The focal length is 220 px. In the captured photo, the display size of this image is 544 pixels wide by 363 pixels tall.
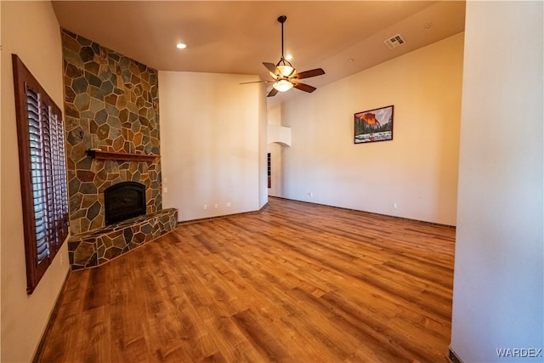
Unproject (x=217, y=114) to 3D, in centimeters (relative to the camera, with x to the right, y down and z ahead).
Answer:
(-141, -173, 579)

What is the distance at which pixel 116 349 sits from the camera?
168 centimetres

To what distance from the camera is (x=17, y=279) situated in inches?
56.4

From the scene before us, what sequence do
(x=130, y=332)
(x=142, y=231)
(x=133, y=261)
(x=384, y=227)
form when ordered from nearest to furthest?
1. (x=130, y=332)
2. (x=133, y=261)
3. (x=142, y=231)
4. (x=384, y=227)

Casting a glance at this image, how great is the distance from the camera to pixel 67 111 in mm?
3549

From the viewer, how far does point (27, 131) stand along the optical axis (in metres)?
1.64

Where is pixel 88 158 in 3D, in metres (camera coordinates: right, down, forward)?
(-3.12, -0.39, 3.82)

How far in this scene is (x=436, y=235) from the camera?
14.0 feet

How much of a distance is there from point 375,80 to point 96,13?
5885 millimetres

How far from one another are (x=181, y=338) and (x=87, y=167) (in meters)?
3.48

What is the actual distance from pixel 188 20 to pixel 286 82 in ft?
5.92

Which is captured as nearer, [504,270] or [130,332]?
[504,270]

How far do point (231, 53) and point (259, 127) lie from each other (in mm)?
2129

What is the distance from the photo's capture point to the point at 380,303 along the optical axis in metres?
2.19

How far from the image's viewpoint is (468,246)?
4.53 feet

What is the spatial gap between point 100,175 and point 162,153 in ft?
4.91

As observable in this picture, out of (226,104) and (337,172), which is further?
(337,172)

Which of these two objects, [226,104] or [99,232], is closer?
[99,232]

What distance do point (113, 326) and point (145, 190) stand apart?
3409 mm

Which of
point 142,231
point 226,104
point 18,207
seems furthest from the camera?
point 226,104

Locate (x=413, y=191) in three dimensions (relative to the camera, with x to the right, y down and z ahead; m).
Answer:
(3.34, 0.24, 5.29)

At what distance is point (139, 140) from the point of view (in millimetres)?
4770

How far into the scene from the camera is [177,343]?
5.66 feet
